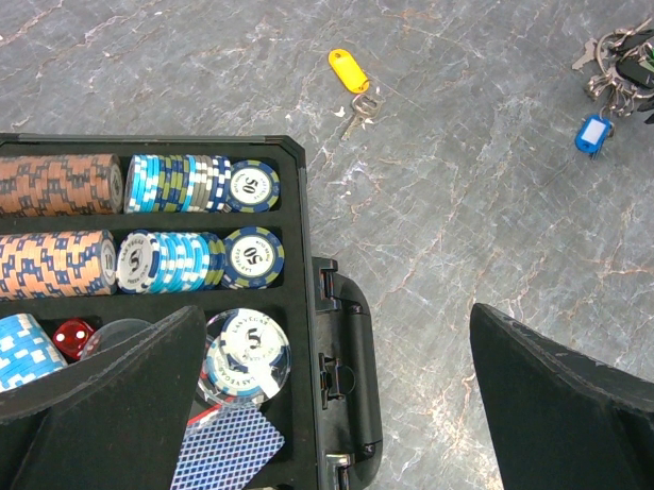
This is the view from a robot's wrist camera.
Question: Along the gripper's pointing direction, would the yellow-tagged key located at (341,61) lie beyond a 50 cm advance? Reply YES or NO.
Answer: NO

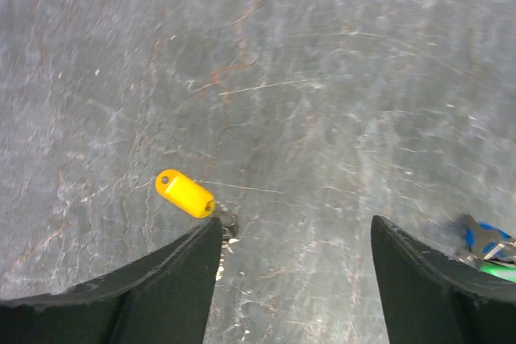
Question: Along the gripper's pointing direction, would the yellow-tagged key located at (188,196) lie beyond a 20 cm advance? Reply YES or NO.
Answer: NO

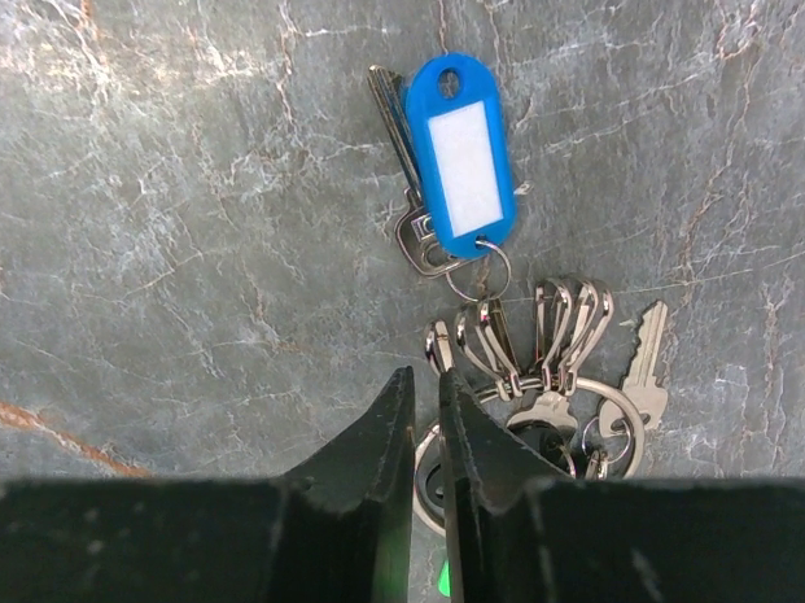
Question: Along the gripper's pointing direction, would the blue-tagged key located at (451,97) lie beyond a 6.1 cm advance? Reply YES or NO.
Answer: NO

